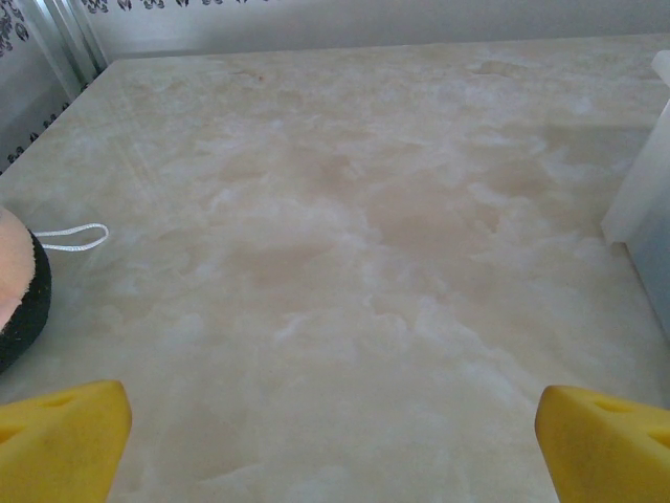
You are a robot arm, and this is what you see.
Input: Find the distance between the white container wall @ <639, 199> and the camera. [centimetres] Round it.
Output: The camera is 18 centimetres from the white container wall @ <639, 199>.
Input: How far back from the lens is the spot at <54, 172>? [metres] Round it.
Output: The depth is 0.29 metres.
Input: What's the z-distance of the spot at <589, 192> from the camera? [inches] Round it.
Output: Somewhere near 9 inches.
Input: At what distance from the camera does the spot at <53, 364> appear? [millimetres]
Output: Approximately 184 millimetres.
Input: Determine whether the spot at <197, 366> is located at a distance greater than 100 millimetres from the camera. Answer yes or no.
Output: yes
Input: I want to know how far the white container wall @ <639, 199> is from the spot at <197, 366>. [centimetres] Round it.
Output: Around 21 centimetres, point to point.
